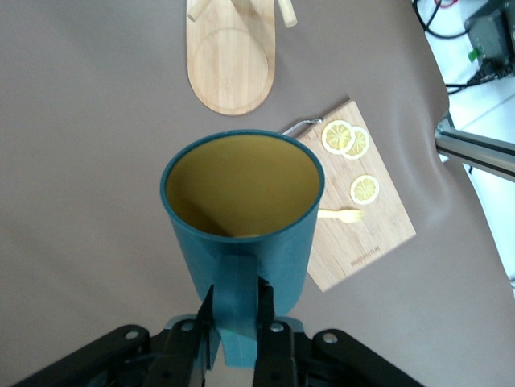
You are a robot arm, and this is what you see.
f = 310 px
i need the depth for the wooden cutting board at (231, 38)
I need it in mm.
471 mm
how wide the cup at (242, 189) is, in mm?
65 mm
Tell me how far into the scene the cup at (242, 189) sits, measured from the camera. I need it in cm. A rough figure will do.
20 cm
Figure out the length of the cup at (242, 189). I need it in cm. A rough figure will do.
11 cm
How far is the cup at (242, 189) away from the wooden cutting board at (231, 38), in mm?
363 mm
